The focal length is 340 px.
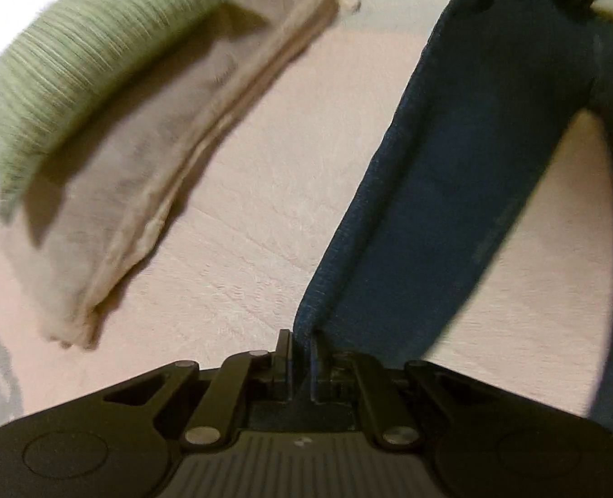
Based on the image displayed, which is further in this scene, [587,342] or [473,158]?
[473,158]

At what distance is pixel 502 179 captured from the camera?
266 millimetres

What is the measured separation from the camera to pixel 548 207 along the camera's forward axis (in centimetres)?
25.1

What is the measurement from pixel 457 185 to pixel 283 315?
0.194m

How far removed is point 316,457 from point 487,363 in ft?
0.741

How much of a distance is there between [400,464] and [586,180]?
0.339 m

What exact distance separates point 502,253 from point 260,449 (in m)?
0.265

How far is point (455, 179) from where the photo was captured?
10.69 inches

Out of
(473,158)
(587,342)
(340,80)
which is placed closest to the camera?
(587,342)

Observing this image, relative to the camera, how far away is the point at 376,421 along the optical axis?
66mm

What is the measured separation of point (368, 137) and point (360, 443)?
1.100 ft

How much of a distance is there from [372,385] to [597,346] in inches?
9.78

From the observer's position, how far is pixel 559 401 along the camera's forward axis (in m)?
0.190

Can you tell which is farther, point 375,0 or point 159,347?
point 375,0

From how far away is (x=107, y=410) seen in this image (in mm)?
64

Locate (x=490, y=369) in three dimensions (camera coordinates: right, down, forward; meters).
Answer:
(0.144, 0.092, 0.224)

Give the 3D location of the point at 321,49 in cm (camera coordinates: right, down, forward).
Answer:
(2.2, -29.8, 44.0)

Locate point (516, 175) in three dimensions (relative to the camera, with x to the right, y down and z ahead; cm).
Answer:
(19.3, -7.2, 26.4)

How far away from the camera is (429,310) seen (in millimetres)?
254

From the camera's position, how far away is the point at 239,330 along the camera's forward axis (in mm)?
312

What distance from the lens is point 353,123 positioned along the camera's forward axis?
0.364 meters

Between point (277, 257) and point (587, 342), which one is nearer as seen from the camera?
point (587, 342)

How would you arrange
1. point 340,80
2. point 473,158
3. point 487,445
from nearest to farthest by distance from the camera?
point 487,445 → point 473,158 → point 340,80
